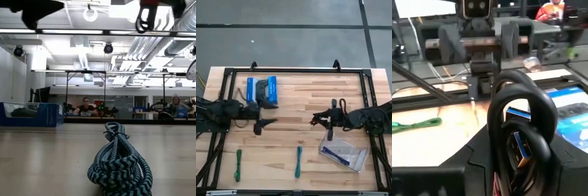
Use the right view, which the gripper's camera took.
**The surface at x=440, y=34 is how far from the camera in cm? Leave out the unit.**
25.3

**The surface at x=571, y=75 is how far from the camera in cm? Leave out the unit.**
74.2

**The surface at x=563, y=95 is how far from the camera in cm? Leave out the unit.**
53.1

**The surface at x=552, y=8 is how far from the camera in cm? Leave out the unit.**
291.0

**The surface at x=406, y=135 is how far from the camera in cm? Leave out the unit.**
51.1

**The surface at x=581, y=24 is how far from the camera in cm? Leave out the unit.**
205.7

